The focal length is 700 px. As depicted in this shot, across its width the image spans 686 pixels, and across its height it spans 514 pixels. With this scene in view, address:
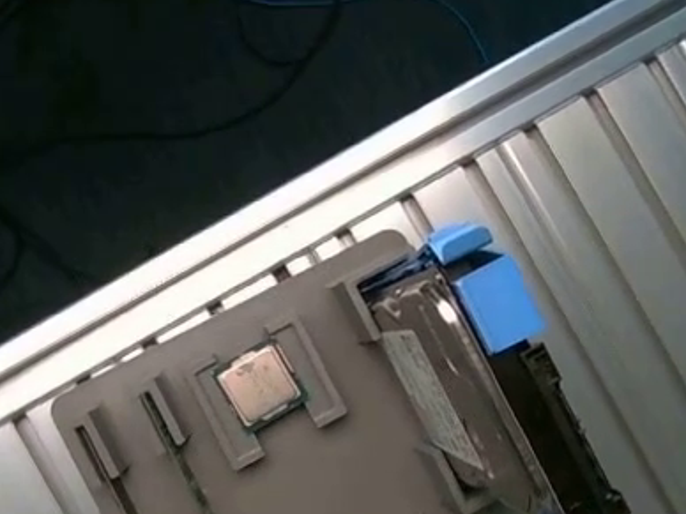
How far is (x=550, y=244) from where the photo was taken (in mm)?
397

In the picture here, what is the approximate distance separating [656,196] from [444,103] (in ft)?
0.422

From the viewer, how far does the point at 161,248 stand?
118.5 cm

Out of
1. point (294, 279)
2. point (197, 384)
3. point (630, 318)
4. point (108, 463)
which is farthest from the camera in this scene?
point (630, 318)

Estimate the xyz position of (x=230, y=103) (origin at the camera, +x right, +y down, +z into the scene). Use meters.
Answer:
(-0.197, -0.266, 1.235)

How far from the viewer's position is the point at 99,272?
3.824 ft

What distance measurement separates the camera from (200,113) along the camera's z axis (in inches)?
48.21

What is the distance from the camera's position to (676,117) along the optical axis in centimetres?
41.5

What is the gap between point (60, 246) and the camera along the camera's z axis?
1.163m

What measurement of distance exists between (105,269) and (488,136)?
0.912 m

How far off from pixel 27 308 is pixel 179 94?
0.453m

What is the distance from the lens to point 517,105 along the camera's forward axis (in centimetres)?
40.5

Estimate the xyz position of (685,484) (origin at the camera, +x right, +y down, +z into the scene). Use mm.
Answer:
(185, 124, 388)

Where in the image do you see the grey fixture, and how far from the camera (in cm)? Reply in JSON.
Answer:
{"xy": [322, 491], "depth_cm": 35.5}

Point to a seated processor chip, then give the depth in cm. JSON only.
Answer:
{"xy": [257, 385], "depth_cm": 34.6}

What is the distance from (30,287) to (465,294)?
1089mm

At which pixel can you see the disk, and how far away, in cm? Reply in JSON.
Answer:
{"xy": [464, 405], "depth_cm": 25.7}

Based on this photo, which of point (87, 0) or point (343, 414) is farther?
point (87, 0)

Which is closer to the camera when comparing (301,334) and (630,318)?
(301,334)

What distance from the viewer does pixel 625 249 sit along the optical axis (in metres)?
0.401
